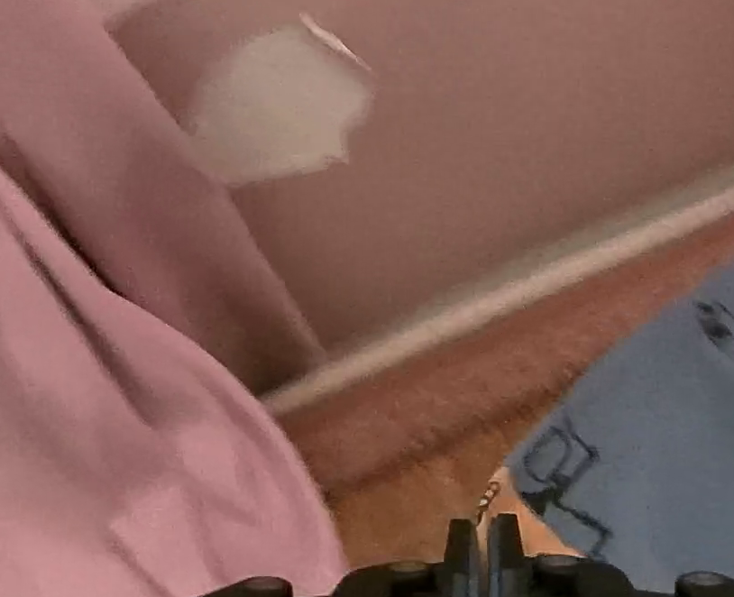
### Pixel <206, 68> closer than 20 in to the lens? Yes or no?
yes

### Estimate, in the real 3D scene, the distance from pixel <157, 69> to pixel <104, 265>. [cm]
Looks like 7.6 cm.

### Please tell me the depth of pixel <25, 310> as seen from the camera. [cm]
Looks like 23.6 cm.

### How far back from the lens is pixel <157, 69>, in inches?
Maybe 9.6 in.

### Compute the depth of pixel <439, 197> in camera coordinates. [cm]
Somewhere near 32.5 cm.

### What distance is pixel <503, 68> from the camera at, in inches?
12.0 in.

